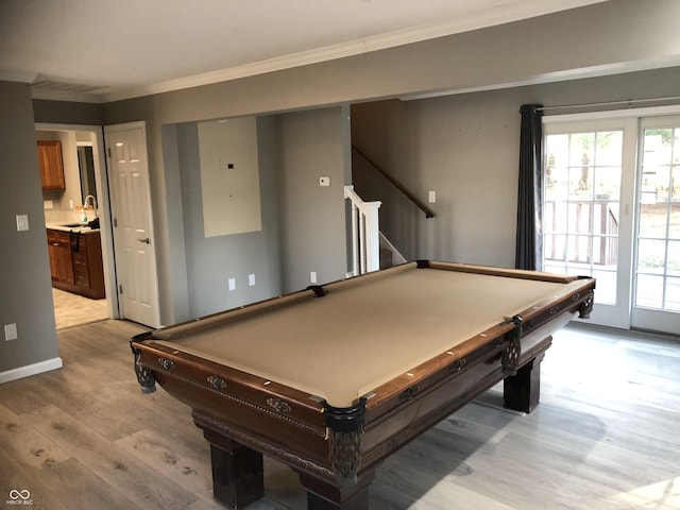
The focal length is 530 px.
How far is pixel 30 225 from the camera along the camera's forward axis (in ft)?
13.5

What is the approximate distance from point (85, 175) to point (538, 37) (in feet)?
21.5

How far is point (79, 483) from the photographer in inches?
104

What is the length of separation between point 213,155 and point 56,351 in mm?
2236

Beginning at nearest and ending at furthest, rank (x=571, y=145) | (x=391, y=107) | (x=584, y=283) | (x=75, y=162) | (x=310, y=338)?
(x=310, y=338), (x=584, y=283), (x=571, y=145), (x=391, y=107), (x=75, y=162)

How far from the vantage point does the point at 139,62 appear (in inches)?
146

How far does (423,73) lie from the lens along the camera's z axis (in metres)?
3.10

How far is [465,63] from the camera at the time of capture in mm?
2941

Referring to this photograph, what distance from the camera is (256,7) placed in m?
2.59

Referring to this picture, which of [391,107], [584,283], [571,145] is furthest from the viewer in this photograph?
[391,107]

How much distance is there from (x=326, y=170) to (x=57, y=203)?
478 centimetres

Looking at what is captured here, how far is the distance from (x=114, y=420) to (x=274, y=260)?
2.75 meters

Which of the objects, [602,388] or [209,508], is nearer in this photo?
[209,508]

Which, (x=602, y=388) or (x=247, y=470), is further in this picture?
(x=602, y=388)

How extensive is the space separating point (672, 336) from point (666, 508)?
2.70 meters

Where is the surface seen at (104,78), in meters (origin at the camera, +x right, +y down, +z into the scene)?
(-1.87, -1.41, 4.26)

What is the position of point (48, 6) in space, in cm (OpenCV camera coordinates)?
(-132, -113, 243)

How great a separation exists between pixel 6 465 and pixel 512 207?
449cm

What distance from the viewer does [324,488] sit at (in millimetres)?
1880

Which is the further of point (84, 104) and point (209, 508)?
point (84, 104)

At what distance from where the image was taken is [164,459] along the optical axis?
9.35 ft

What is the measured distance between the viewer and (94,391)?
12.5 ft

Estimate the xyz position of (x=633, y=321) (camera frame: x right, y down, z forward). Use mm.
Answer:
(2624, 593, 4777)
